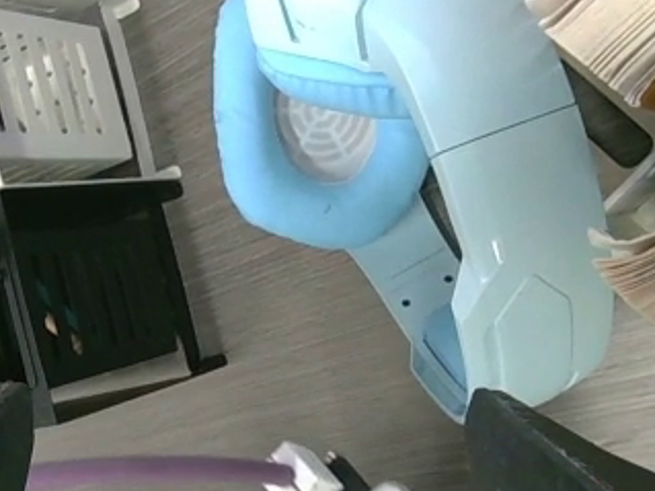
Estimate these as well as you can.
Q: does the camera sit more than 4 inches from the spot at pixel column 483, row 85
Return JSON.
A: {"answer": true}
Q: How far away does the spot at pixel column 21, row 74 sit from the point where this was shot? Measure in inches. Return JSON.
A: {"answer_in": 15}
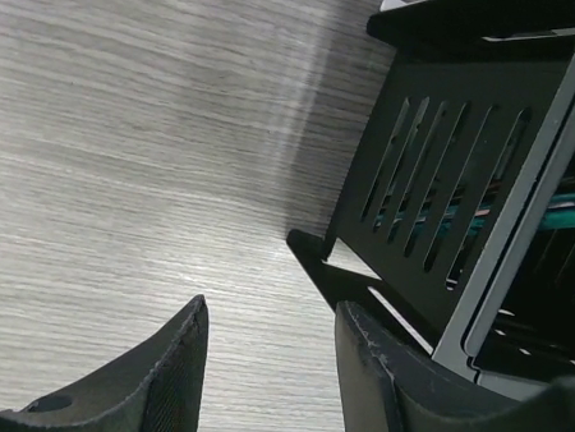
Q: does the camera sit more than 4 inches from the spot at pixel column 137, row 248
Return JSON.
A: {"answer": true}
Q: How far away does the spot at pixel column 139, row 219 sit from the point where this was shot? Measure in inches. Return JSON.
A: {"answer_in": 9}
